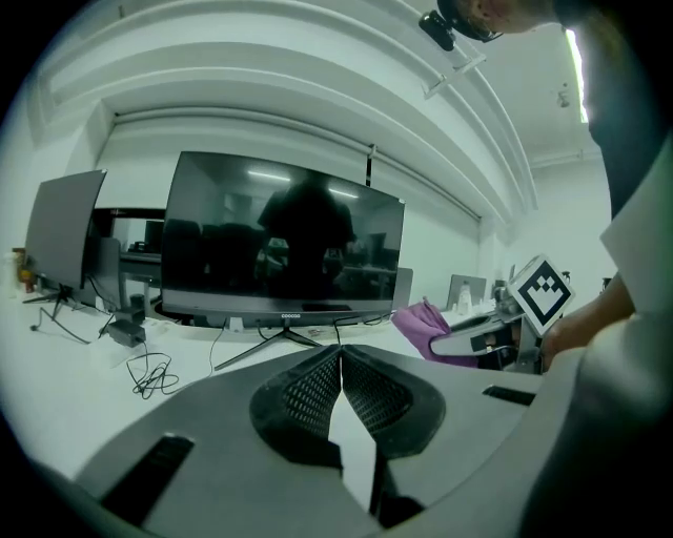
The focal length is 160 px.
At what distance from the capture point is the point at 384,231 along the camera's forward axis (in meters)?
0.43

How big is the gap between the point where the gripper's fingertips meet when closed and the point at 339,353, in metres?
0.01

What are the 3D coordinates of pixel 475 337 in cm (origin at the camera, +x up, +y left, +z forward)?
(-8.4, -16.6, 14.5)

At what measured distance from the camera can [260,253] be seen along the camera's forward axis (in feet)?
1.03

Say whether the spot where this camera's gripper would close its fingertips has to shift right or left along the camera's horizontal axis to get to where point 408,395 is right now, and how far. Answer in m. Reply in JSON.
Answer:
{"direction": "right", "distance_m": 0.022}

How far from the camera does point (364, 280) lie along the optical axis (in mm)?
421

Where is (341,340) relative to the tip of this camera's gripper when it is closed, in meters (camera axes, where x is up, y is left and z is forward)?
(-0.173, -0.005, 0.356)

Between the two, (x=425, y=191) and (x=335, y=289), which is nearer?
(x=335, y=289)

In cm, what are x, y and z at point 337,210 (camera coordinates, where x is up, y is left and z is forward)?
(13.8, 0.0, 36.7)

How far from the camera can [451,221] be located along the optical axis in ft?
4.22

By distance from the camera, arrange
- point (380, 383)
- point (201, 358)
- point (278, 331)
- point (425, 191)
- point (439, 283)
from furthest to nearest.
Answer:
point (439, 283), point (425, 191), point (278, 331), point (201, 358), point (380, 383)

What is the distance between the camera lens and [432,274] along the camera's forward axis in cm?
120.1

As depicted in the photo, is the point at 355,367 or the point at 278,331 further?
the point at 278,331

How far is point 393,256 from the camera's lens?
452 millimetres

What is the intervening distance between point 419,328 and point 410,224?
103.2 centimetres

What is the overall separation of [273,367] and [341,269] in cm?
32.5

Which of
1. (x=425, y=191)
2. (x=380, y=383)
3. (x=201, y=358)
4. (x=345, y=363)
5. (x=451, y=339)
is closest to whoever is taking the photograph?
(x=380, y=383)

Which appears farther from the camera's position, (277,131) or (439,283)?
(439,283)

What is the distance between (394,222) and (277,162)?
347mm

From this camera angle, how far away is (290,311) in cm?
35.5

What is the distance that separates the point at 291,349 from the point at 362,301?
0.756ft

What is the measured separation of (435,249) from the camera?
1.20m

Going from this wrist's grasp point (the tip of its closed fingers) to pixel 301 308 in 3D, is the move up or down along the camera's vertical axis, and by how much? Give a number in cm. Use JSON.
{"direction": "down", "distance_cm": 4.2}

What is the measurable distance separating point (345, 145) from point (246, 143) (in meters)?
0.56

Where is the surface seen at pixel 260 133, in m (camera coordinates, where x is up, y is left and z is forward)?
(0.695, 0.397, 0.628)

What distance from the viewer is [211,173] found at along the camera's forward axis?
0.820 feet

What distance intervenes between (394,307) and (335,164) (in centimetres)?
82.2
